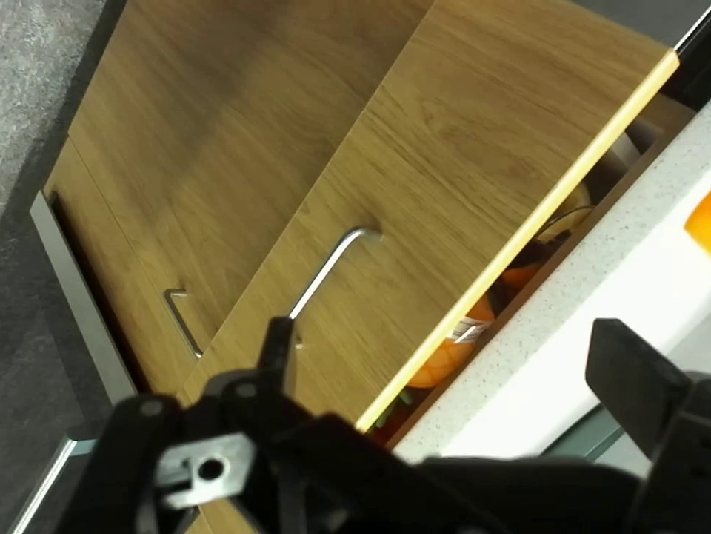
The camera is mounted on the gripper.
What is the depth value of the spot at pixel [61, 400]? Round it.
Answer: 28 inches
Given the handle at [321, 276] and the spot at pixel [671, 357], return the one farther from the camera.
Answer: The spot at pixel [671, 357]
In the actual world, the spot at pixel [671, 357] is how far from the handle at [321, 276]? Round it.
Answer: 26 inches
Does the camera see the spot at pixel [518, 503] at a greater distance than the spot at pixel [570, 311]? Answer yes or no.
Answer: No
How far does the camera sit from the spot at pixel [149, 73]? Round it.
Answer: 28 inches
